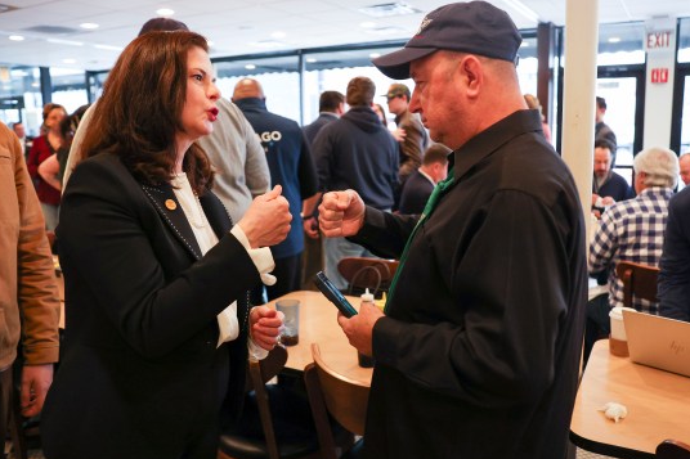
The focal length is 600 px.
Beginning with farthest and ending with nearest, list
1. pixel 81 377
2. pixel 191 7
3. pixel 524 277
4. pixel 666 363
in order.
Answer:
pixel 191 7 → pixel 666 363 → pixel 81 377 → pixel 524 277

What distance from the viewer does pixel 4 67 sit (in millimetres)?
11605

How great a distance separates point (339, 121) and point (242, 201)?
156 centimetres

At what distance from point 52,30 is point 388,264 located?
7489mm

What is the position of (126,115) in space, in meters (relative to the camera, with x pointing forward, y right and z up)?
(1.29, -0.47, 0.25)

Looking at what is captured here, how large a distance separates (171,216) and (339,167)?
3076 millimetres

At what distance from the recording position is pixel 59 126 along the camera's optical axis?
4299 mm

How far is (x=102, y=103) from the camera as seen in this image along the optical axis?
132 centimetres

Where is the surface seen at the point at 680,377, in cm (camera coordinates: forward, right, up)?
(185, 105, -46)

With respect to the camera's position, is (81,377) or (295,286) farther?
(295,286)

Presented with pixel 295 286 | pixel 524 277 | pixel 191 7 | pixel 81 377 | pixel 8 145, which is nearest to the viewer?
pixel 524 277

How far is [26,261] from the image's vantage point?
1619 mm

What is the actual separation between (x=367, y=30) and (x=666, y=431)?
7855 millimetres

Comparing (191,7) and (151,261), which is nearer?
(151,261)

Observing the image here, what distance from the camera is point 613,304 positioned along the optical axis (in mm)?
3139

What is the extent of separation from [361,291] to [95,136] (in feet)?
6.89

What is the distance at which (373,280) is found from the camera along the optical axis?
2989mm

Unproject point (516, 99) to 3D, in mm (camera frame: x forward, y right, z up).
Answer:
(1212, 351, 266)

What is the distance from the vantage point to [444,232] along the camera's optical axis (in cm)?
111

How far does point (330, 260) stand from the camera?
4282 millimetres

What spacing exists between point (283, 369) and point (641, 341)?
117cm

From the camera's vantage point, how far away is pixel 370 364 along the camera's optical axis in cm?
202

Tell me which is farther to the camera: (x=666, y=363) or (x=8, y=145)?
(x=666, y=363)
